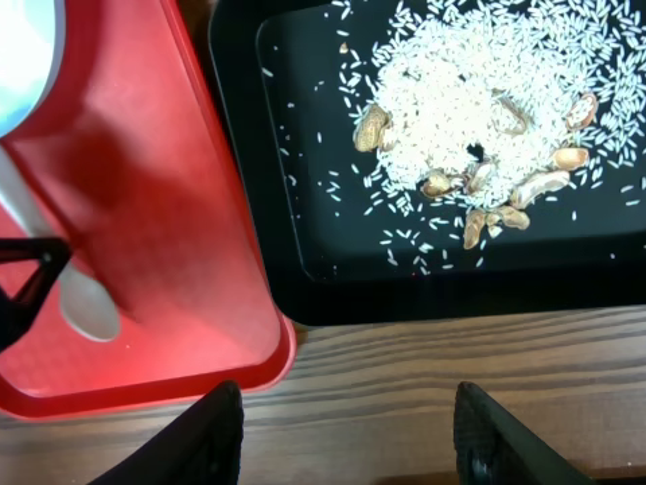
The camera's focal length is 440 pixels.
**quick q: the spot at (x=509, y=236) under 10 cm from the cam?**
no

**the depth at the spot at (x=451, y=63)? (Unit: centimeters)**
22.7 cm

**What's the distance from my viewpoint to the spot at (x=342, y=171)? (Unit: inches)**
10.3 in

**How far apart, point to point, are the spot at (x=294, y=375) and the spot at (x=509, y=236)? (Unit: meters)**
0.184 m

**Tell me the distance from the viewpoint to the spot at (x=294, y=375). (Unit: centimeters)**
32.9 cm

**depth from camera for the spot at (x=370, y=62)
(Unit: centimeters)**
23.7 cm

